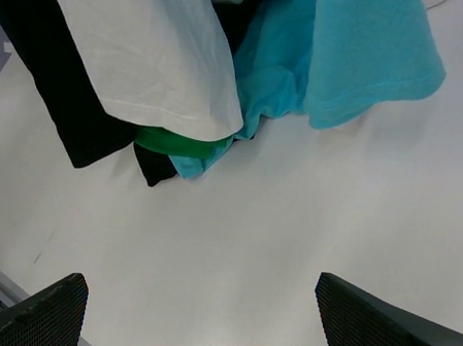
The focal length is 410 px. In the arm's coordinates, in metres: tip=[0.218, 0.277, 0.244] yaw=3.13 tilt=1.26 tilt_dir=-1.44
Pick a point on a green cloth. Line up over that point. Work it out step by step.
Green cloth: pixel (157, 139)
Going straight down, the gripper lands at: (307, 339)
Offset right in the picture ~ -0.132 m
Offset up in the picture ~ 0.209 m
Picture right, in the arm's axes = (cos(yaw), sin(yaw)) = (cos(3.13), sin(3.13)) = (-1.000, 0.012)
Picture up, in the arm's axes = (-sin(yaw), cos(yaw)) = (-0.012, -1.000)
Move = offset right * picture right + offset up * picture up = -0.132 * (-1.000, 0.012) + 0.209 * (-0.012, -1.000) = (0.129, -0.211) m
New position = tip + move = (0.218, 0.277) + (0.129, -0.211) = (0.347, 0.066) m
Distance to move = sqrt(0.129**2 + (-0.211)**2) = 0.247 m
Lined up already (within 0.02 m)? 0.247 >= 0.02, so no
